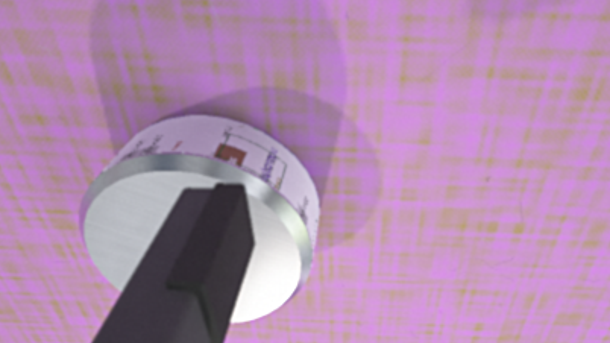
> The spot at pixel <78, 239> is it farther from camera than the can at <205, 160>?
Yes
> What depth does the camera see the spot at pixel <225, 91> at? Report lengths in millimetres.
Roughly 162 millimetres
> Range to the spot at pixel <0, 78>? Report lengths in millimetres.
Roughly 171 millimetres
> Report the depth value at the spot at pixel <251, 75>. Report lengths in millimetres.
Roughly 157 millimetres
> Estimate the camera's range to the spot at pixel <305, 128>. Report lengths in millimetres.
Roughly 166 millimetres
> How far back from the lens is the spot at pixel <94, 91>? Report lengths in millimetres.
Roughly 169 millimetres
> Can you tell if the spot at pixel <66, 18> is more than 200 millimetres away from the camera?
No
> Find the real distance, not the image one, between the can at <205, 160> and the spot at pixel <225, 91>. Report lengths in millimetres.
Roughly 33 millimetres
